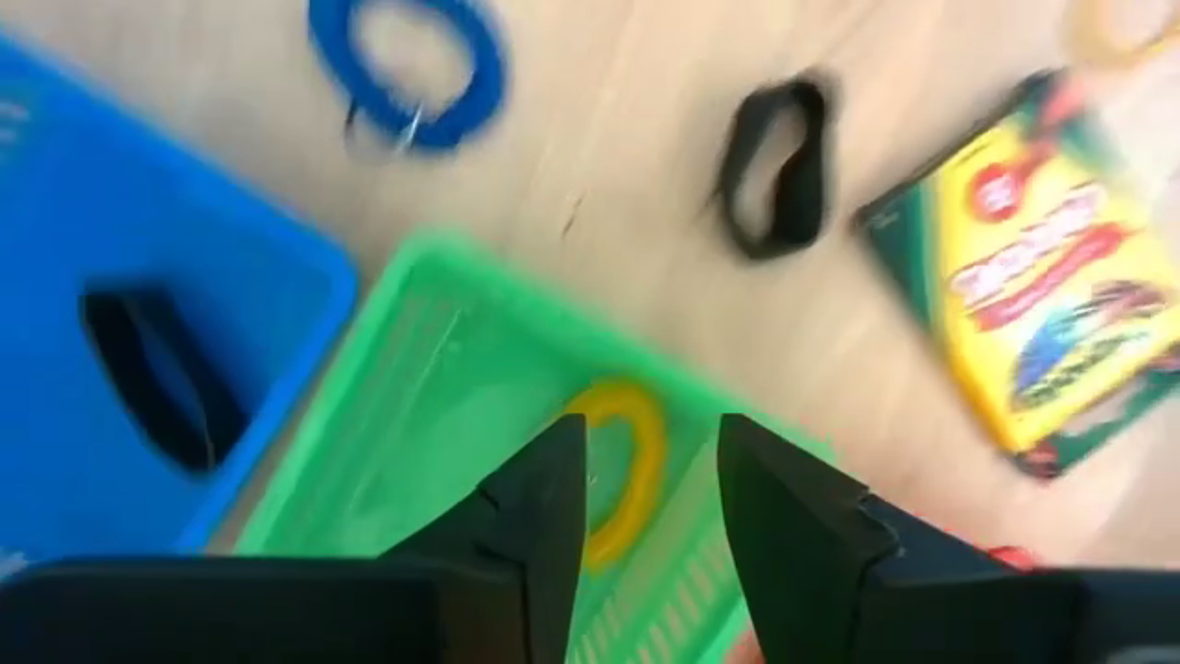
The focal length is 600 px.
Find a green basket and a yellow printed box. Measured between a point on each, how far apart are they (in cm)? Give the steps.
Green basket: at (472, 353), depth ≈ 18.3 cm
Yellow printed box: at (1018, 248), depth ≈ 19.6 cm
Offset across the image ≈ 18.1 cm
Depth offset = 19.6 - 18.3 = 1.3 cm
Total distance = √(offset across the image² + depth offset²) = √(18.1² + 1.3²) = 18.1 cm
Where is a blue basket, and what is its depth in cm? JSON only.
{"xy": [124, 213], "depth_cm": 16.7}
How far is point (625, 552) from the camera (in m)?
0.20
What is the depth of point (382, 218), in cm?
17.7
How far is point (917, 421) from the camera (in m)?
0.20
